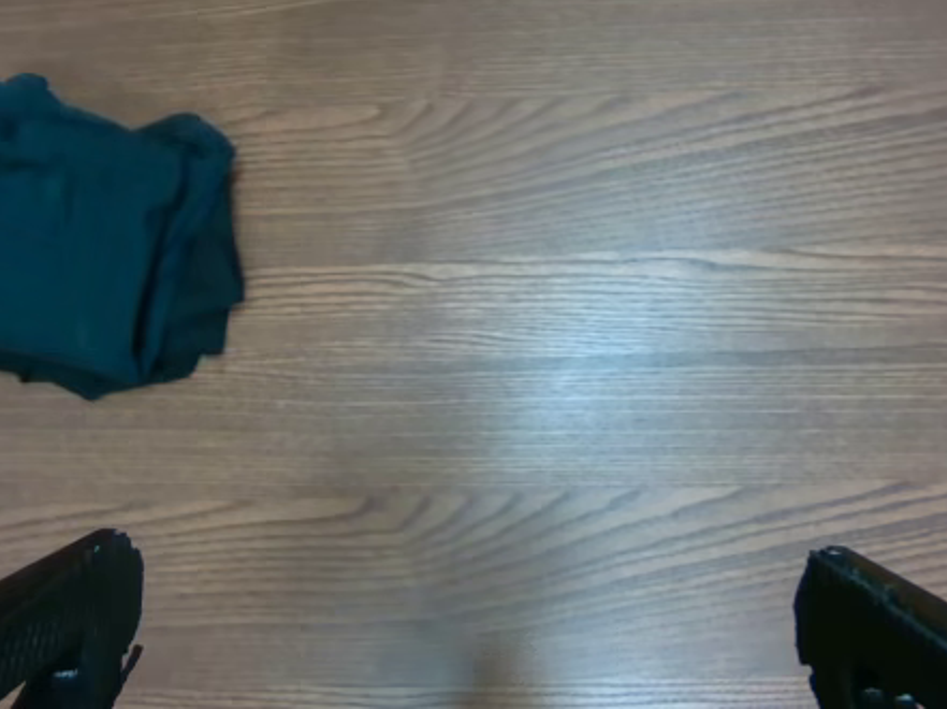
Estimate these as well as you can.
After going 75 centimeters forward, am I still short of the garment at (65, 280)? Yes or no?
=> no
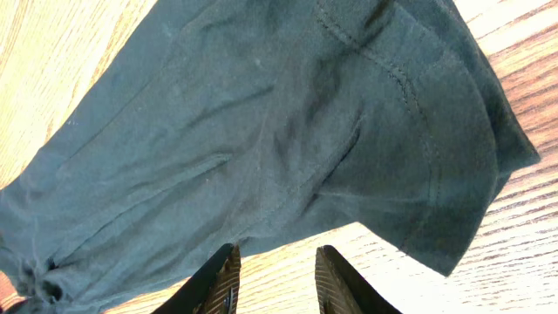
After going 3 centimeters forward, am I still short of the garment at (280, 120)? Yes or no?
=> yes
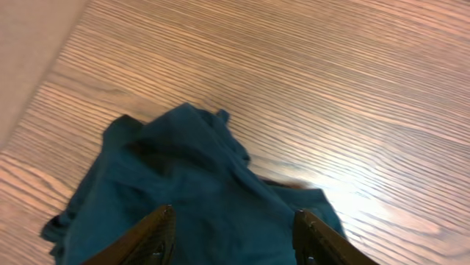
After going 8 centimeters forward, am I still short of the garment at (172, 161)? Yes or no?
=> yes
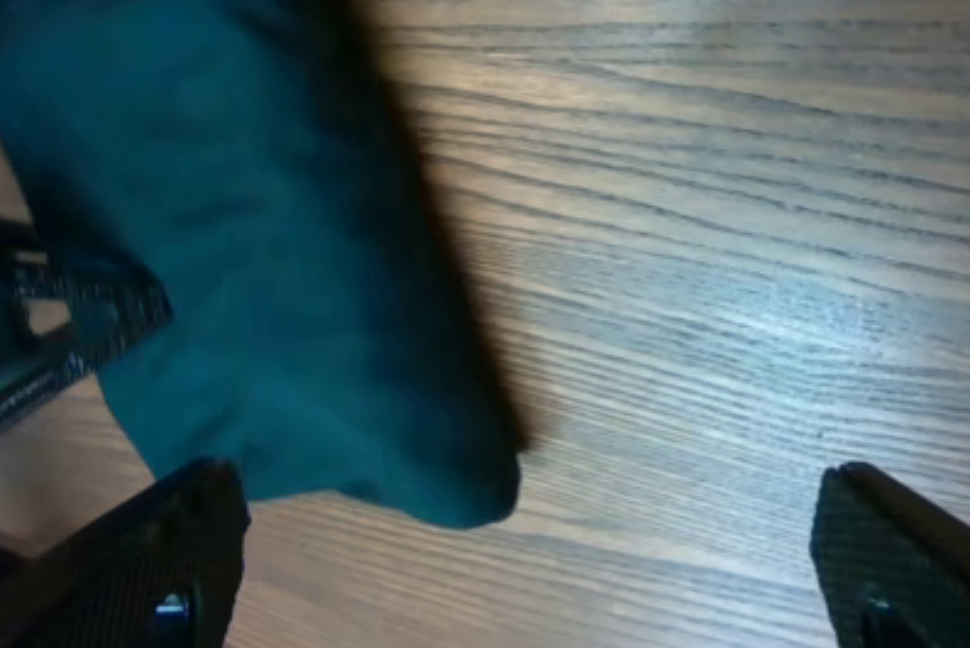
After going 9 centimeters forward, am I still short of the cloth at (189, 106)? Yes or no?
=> yes
